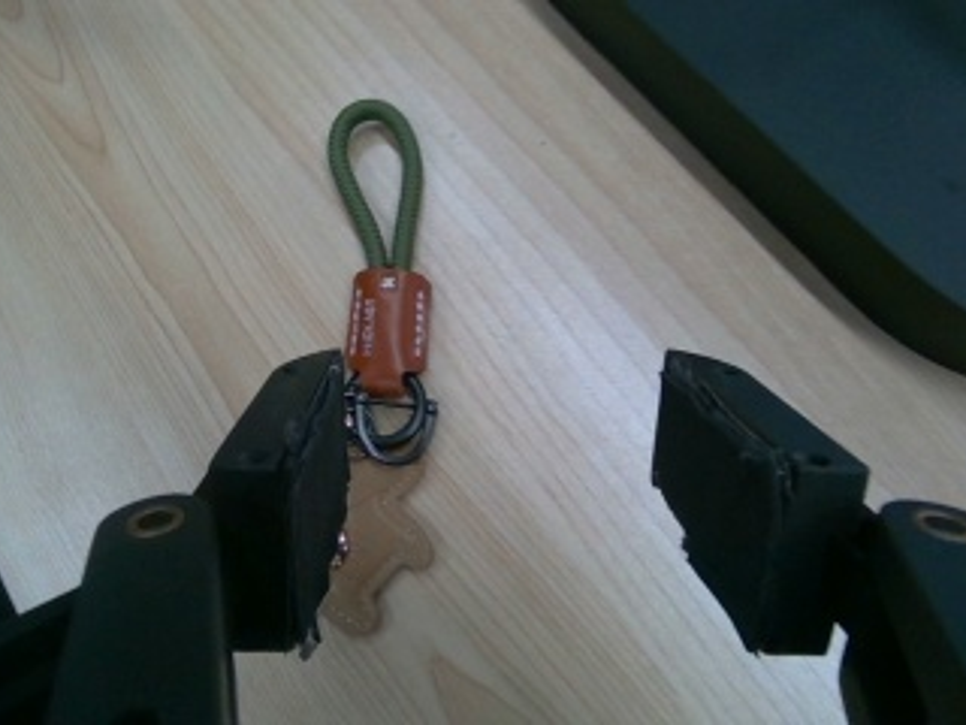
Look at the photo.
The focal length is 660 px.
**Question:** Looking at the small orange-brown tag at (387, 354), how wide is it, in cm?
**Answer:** Just about 2.3 cm.

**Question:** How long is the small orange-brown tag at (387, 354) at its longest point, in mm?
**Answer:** Around 40 mm, longest side.

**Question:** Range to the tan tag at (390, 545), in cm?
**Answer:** Looks like 19.3 cm.

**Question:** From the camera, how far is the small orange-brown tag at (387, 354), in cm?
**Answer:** 20.0 cm from the camera.

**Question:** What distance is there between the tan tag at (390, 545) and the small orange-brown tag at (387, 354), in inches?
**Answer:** About 2.2 in.

